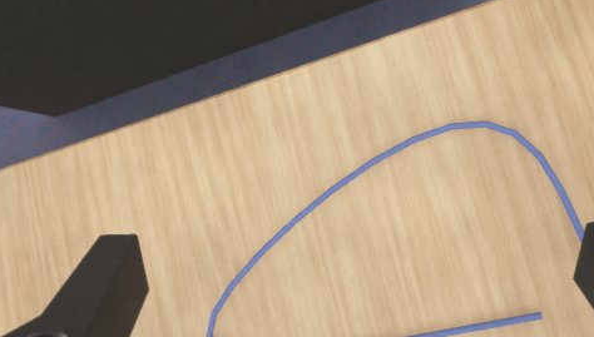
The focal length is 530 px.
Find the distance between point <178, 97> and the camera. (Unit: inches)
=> 48.7 inches
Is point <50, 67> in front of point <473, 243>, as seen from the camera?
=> No
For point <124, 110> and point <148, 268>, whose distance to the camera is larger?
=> Point <124, 110>
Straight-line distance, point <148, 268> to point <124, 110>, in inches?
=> 42.1 inches
